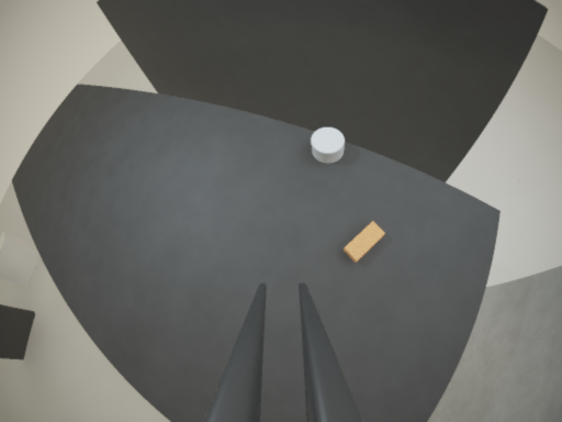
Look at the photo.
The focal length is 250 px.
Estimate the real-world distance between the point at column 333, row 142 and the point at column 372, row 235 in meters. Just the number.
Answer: 0.17
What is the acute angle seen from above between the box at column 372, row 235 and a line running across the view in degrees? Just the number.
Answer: 39
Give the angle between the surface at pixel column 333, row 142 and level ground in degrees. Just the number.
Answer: 0
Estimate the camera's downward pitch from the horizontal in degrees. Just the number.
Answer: 66
